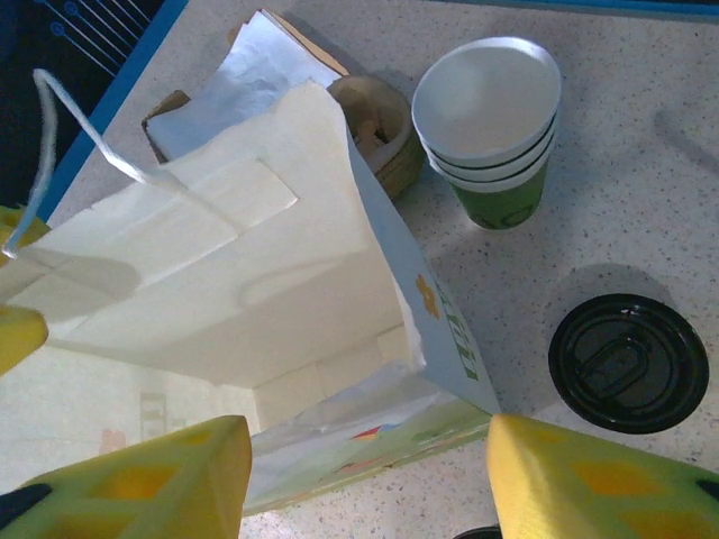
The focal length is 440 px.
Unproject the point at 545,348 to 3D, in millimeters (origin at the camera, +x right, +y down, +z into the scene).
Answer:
(144, 58, 341)

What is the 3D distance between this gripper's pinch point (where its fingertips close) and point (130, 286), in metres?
0.155

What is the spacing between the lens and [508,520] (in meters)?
0.081

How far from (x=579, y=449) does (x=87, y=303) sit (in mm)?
212

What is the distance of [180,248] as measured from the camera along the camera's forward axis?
7.42 inches

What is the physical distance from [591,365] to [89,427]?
1.030 ft

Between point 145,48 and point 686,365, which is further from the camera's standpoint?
point 145,48

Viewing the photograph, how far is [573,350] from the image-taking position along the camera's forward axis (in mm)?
305

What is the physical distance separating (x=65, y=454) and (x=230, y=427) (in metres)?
0.195

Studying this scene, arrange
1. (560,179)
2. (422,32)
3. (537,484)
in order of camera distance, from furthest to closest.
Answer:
(422,32)
(560,179)
(537,484)

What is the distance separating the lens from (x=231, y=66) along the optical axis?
1.754ft

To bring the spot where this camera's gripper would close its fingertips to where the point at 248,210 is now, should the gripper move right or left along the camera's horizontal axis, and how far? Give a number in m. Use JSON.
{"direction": "left", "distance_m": 0.048}

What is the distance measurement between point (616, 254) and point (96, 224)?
1.151ft

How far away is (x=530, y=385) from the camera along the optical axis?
33.7 cm

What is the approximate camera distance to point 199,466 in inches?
2.72

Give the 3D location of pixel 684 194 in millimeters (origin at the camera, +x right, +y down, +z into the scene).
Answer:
(253, -62, 340)

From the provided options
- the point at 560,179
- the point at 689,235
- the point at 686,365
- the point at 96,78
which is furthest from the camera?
the point at 96,78

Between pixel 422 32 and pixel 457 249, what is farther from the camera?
pixel 422 32

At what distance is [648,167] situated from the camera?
0.356m

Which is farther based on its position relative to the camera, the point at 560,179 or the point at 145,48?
the point at 145,48

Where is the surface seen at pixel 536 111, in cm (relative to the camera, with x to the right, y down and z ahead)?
(10.3, -9.5, 25.7)

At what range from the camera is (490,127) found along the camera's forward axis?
27.5cm

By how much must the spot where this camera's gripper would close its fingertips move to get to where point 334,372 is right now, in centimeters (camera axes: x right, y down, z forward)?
(-2.2, 3.9, 23.8)

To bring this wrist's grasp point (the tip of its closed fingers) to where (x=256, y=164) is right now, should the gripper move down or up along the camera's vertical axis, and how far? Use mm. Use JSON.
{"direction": "up", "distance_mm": 76}

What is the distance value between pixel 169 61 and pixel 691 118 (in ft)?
2.183

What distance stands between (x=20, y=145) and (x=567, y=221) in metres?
0.750

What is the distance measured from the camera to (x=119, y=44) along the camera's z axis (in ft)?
2.313
